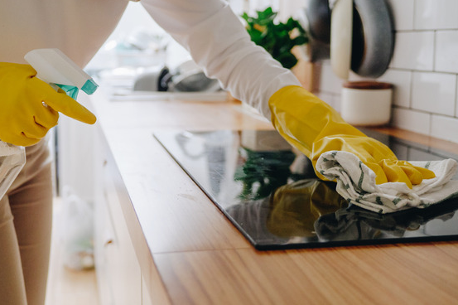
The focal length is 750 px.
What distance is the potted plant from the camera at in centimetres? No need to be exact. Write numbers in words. One hundred eighty-four centimetres.
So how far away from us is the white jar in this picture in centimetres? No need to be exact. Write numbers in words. One hundred fifty-eight centimetres.
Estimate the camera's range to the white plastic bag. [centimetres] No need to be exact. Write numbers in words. Two hundred thirty-five centimetres.
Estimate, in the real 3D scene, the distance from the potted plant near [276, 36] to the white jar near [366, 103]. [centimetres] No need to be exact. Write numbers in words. Thirty-five centimetres.
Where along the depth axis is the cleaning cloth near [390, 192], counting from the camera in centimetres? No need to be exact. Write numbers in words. One hundred two centimetres.
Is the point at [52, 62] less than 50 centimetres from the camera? No.
